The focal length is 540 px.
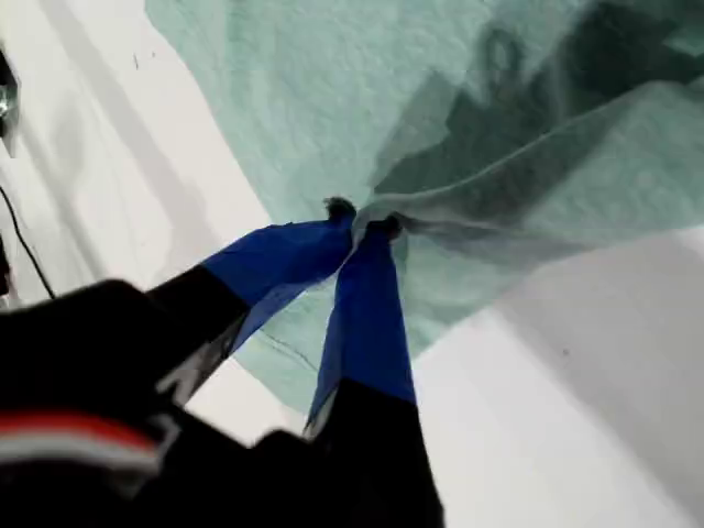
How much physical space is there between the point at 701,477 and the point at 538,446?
43 millimetres

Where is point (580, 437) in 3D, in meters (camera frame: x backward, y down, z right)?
(-0.152, 0.048, 0.065)

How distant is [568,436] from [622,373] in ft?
0.093

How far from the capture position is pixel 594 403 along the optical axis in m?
0.145

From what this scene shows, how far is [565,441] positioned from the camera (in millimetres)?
156

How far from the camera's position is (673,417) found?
0.131 m

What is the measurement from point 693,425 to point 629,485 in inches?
1.11

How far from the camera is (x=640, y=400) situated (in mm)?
136

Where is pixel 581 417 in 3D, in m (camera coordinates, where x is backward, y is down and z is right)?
(-0.150, 0.042, 0.064)

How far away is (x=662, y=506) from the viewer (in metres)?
0.141

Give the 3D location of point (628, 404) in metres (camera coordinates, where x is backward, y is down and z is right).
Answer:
(-0.139, 0.035, 0.071)

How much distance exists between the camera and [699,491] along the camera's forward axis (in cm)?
13.3

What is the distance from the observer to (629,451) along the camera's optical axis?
142mm

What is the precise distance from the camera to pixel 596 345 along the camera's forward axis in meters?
0.141

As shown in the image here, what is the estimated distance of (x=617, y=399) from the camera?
0.460 feet
